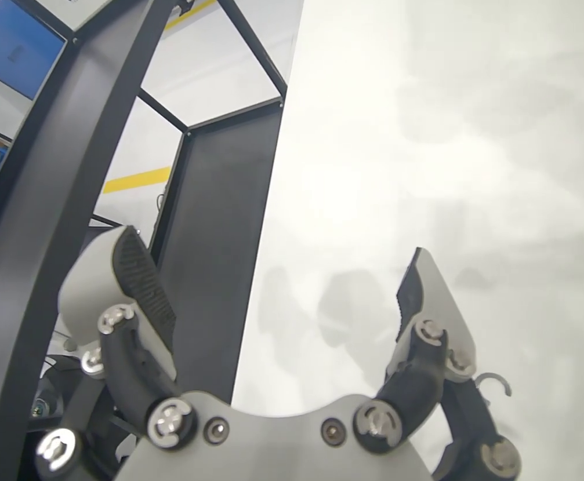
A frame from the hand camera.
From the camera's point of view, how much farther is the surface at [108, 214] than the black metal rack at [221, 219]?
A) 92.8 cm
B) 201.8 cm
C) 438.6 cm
A

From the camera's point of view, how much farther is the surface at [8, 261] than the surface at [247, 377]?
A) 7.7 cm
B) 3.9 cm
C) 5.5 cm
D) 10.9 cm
D

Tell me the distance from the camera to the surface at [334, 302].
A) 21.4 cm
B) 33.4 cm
A

